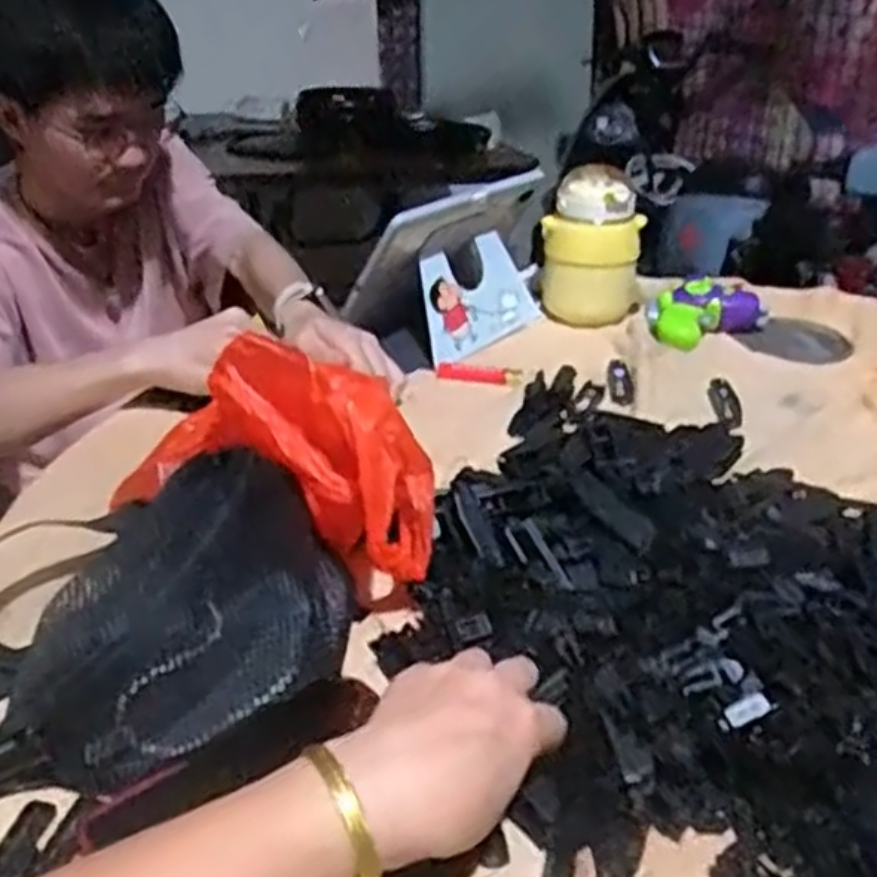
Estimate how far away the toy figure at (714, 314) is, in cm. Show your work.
Endpoints: (649, 329), (758, 297)
Actual size ~ 12.1 cm
Size in the image = sqrt((758 - 649)**2 + (329 - 297)**2) = 114 px
Focal length ~ 920 px
Depth = focal length * actual size / size in the image = 920 * 12.1 / 114 = 97.6 cm
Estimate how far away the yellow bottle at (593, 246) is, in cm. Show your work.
Endpoints: (601, 164), (578, 327)
Actual size ~ 18.2 cm
Size in the image = sqrt((601 - 578)**2 + (327 - 164)**2) = 165 px
Depth = focal length * actual size / size in the image = 920 * 18.2 / 165 = 101.5 cm
